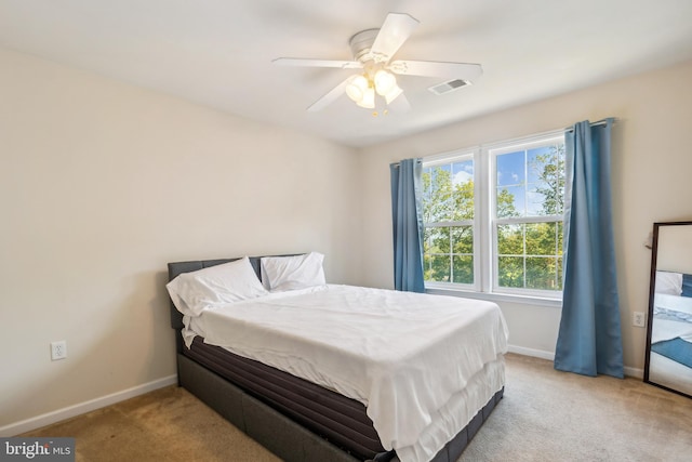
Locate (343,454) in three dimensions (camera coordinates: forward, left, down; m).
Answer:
(1.32, 0.01, 0.94)

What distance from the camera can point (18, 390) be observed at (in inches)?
78.5

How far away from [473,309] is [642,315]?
1.61 m

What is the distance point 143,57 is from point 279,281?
6.75 ft

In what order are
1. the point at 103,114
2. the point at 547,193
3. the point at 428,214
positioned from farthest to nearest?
the point at 428,214 → the point at 547,193 → the point at 103,114

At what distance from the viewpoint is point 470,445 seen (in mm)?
1769

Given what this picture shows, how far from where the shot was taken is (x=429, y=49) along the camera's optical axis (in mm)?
2066

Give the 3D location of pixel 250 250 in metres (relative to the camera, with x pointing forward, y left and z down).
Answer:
(3.21, 0.98, 0.20)

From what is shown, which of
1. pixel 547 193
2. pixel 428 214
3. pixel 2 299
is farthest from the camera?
pixel 428 214

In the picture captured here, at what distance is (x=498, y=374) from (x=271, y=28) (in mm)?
2631

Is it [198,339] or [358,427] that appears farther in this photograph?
[198,339]

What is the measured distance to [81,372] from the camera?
7.29 feet

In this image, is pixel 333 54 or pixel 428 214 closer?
pixel 333 54

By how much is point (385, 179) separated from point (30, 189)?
11.1 ft

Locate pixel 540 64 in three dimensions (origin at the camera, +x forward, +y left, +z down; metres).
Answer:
(2.29, -1.42, -1.22)

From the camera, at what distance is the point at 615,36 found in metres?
1.97

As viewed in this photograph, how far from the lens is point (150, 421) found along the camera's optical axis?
2.08 meters

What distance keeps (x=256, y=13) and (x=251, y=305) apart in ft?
6.28

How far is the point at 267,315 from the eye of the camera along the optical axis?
2.12 metres

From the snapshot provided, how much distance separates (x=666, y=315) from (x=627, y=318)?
255mm

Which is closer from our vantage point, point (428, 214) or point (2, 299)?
point (2, 299)

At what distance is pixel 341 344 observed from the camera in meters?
1.49

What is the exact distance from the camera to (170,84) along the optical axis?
8.20ft
